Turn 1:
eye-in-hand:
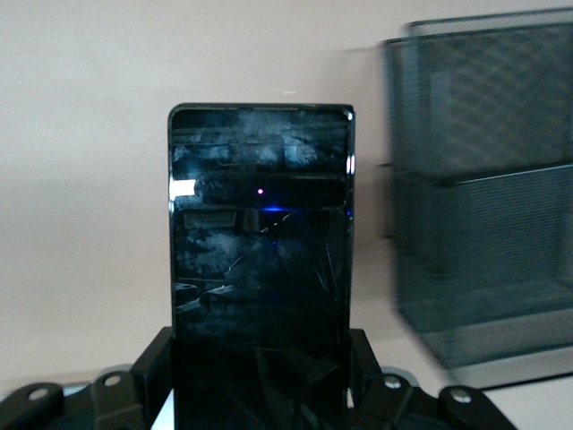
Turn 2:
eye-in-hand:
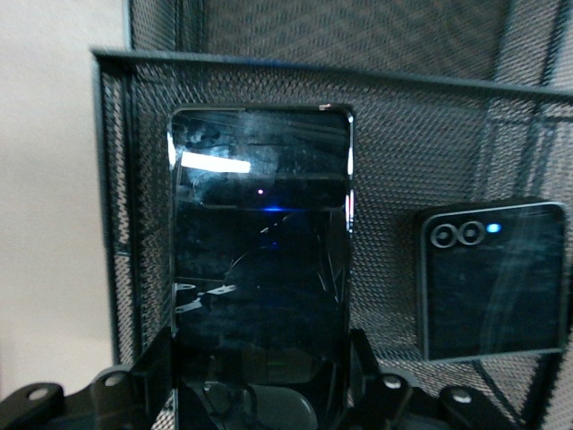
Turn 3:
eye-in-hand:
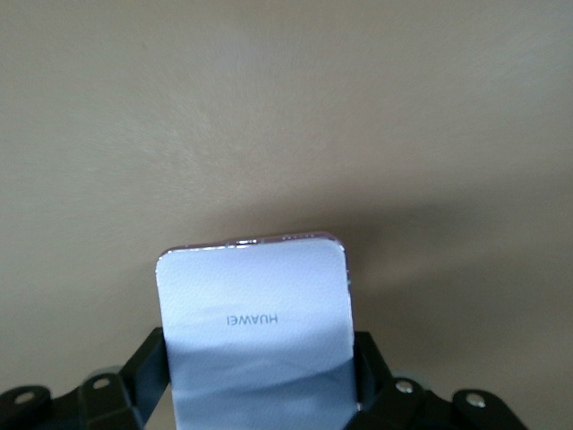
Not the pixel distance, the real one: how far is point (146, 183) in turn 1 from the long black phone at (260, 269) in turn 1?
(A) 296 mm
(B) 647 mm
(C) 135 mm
(A)
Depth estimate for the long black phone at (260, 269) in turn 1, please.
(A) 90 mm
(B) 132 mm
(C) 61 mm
(B)
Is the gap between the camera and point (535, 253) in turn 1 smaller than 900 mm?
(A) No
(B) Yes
(B)
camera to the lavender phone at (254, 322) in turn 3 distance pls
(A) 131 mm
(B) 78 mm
(A)
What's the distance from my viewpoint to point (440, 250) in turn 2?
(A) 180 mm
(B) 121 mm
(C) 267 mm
(A)
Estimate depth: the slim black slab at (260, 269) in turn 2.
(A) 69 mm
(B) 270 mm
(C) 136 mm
(C)
